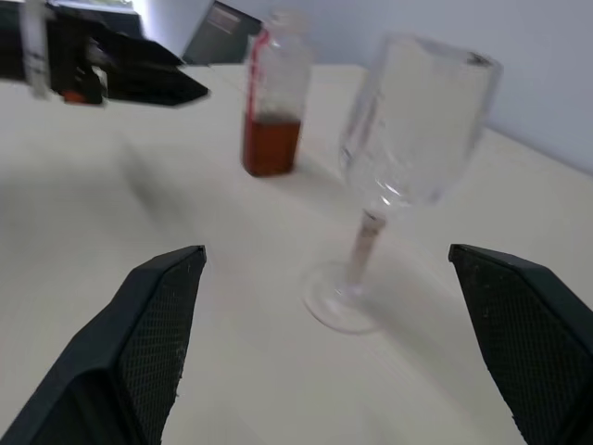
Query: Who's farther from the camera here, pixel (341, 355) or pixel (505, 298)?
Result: pixel (341, 355)
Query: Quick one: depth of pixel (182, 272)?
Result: 3.3 inches
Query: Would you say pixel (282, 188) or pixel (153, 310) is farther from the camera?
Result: pixel (282, 188)
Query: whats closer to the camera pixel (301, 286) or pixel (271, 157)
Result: pixel (301, 286)
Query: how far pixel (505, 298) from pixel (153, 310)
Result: 2.9 inches
